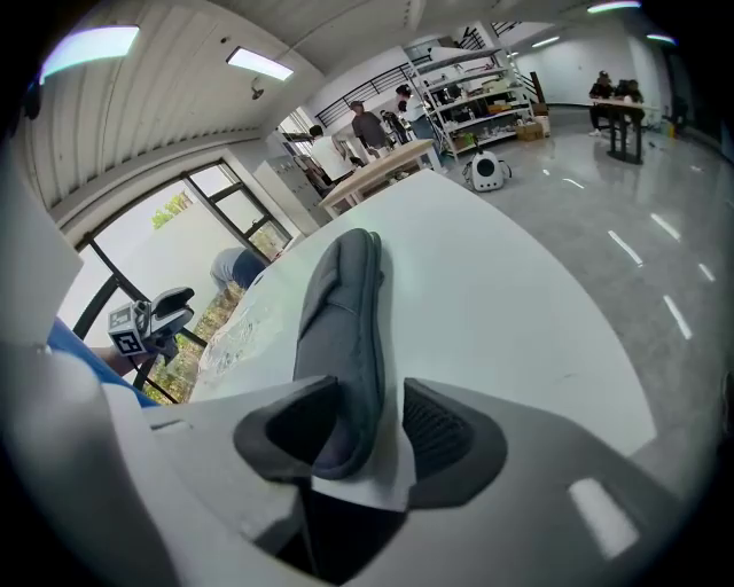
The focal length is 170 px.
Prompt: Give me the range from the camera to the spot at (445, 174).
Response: about 238.7 cm

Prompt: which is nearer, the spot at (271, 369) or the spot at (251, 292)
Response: the spot at (271, 369)

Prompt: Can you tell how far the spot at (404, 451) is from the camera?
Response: about 8.6 cm

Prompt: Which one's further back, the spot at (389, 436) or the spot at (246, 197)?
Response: the spot at (246, 197)

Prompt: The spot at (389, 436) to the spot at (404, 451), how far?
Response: about 1.4 cm

